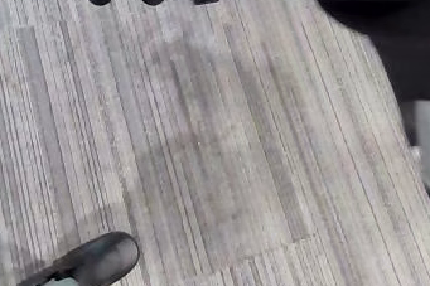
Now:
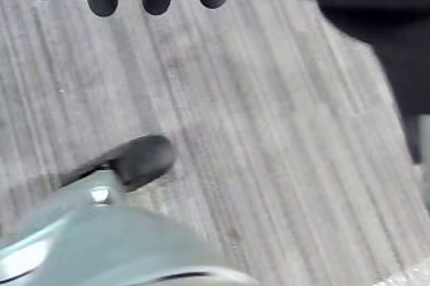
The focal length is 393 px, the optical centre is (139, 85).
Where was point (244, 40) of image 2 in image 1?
[367, 99]
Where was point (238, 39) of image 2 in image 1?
[362, 98]
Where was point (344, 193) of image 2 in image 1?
out of view
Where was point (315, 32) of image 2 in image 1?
out of view
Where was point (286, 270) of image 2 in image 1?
out of view
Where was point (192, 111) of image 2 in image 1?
[321, 169]
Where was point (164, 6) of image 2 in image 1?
on the gripper
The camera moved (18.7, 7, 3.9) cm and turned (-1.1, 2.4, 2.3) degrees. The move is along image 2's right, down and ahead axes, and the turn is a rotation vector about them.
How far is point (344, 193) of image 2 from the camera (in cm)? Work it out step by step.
Match in image 1: out of view, so can't triangulate
Depth ≈ 62.5 cm
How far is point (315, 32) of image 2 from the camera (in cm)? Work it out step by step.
Match in image 1: out of view, so can't triangulate
Depth ≈ 69.0 cm
